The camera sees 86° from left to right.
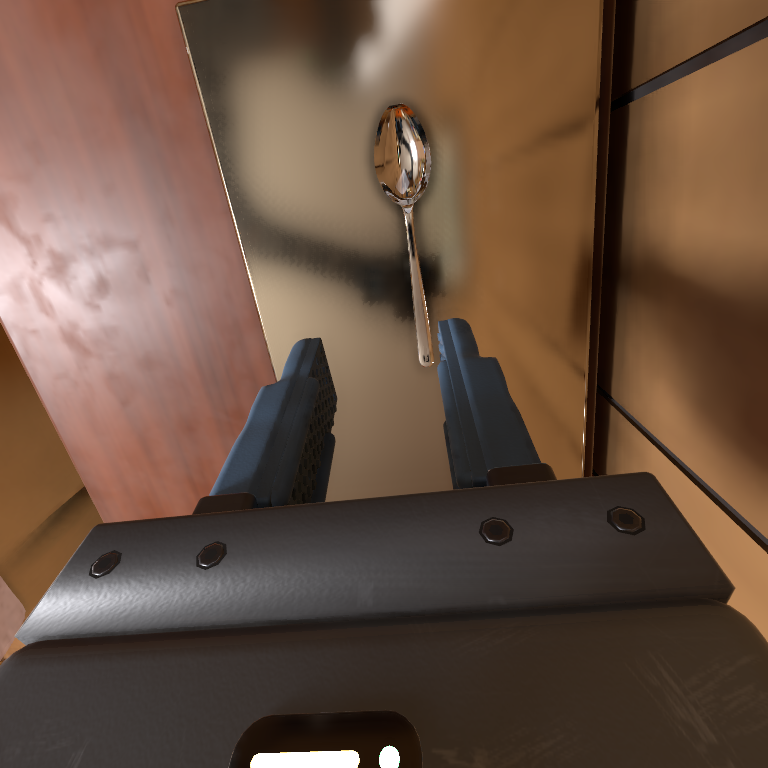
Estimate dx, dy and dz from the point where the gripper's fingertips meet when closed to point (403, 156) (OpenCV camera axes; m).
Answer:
(0.010, -0.110, 0.061)

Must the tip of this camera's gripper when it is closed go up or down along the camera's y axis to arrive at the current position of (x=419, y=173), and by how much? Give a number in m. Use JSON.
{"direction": "up", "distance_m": 0.101}

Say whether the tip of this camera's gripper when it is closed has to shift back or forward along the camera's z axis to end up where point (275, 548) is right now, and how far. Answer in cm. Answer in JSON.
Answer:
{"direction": "back", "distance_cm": 9.1}

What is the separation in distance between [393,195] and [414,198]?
1.1 cm

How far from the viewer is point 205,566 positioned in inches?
2.44

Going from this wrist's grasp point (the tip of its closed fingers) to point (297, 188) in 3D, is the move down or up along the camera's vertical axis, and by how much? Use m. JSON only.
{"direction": "up", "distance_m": 0.098}

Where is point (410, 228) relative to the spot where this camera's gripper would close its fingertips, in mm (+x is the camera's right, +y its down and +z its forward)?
(14, -74, 63)

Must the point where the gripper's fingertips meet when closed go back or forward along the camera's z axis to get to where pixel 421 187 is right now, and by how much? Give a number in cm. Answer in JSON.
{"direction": "forward", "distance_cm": 6.1}

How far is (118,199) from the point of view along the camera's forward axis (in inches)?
9.57

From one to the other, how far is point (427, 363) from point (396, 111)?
0.134 metres

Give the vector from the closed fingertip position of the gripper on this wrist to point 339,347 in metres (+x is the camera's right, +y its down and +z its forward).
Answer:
(-0.028, -0.015, 0.106)

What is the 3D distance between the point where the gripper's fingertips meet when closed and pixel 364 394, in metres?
0.119

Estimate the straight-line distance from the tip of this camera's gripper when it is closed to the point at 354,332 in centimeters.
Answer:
10.6

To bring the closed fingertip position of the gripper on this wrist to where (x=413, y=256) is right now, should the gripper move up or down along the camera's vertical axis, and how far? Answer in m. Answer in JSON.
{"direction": "up", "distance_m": 0.061}

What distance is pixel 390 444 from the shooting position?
285 mm

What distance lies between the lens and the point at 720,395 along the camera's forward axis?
0.179m

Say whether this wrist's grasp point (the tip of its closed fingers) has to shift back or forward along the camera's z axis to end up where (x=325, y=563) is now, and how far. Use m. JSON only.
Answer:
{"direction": "back", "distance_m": 0.094}

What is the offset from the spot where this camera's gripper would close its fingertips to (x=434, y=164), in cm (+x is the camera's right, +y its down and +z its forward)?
(2.6, -10.7, 6.4)

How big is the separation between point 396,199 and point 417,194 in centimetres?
1.1

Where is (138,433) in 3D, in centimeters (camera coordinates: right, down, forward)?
(-18.2, 3.7, 30.6)
